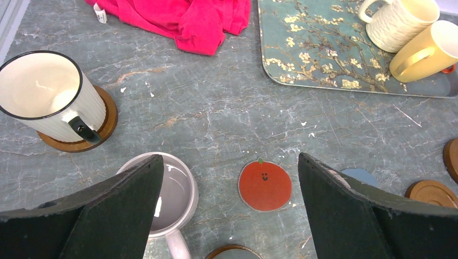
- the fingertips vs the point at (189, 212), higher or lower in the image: higher
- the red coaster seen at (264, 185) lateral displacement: right 5.3 cm
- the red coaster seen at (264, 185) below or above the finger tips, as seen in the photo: below
